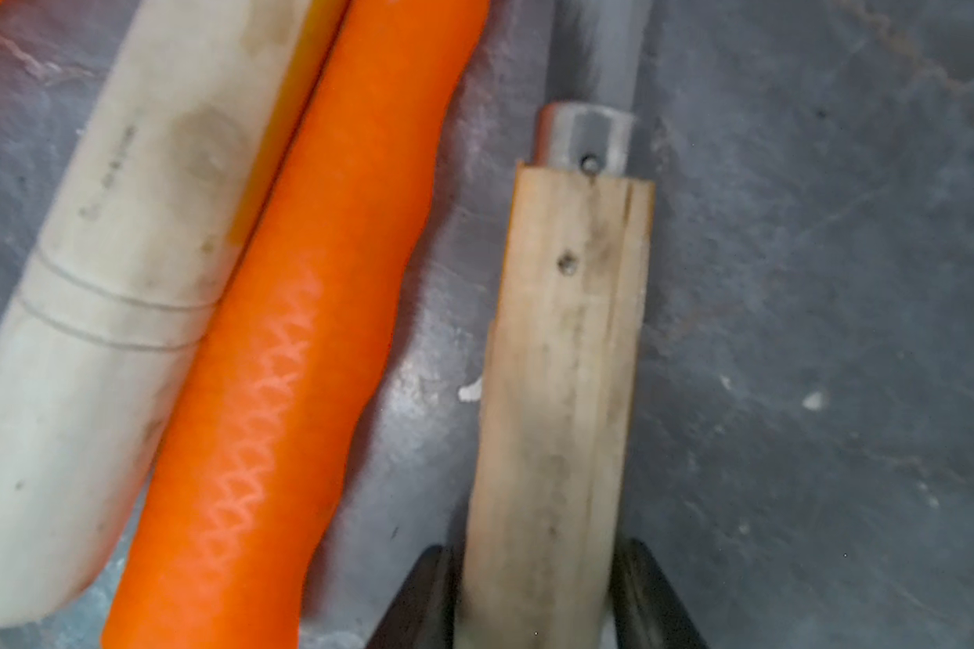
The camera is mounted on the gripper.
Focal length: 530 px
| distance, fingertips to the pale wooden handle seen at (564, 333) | 4.8 centimetres. |
